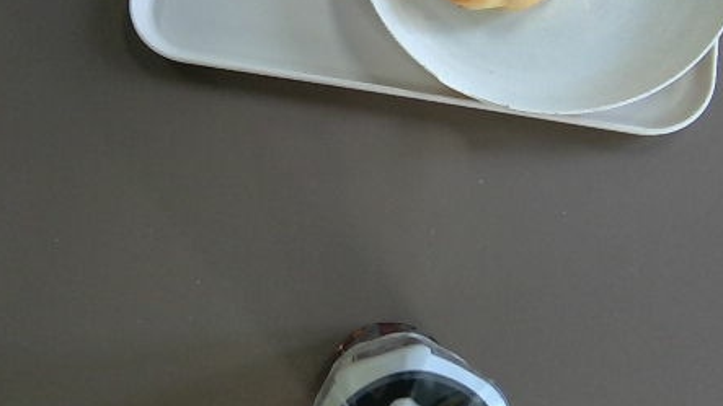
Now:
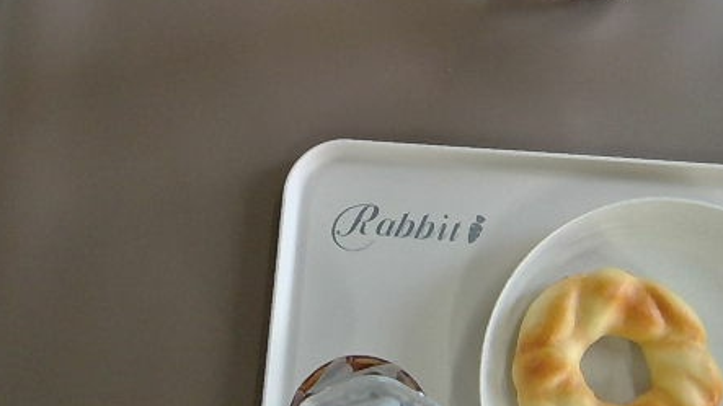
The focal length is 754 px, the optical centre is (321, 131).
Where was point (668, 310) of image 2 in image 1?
out of view
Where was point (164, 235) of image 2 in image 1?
out of view
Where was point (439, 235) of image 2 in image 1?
out of view
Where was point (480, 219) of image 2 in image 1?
out of view
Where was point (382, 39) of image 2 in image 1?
out of view
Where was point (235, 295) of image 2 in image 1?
out of view
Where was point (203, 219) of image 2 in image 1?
out of view
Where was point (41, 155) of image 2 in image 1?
out of view
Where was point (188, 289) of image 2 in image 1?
out of view
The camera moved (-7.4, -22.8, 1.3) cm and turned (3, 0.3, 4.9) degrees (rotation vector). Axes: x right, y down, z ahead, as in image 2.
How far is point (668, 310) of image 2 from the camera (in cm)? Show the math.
Match in image 1: out of view, so can't triangulate
Depth by eye ≈ 39.0 cm
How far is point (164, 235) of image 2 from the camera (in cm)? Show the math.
Match in image 1: out of view, so can't triangulate
Depth by eye ≈ 44.7 cm
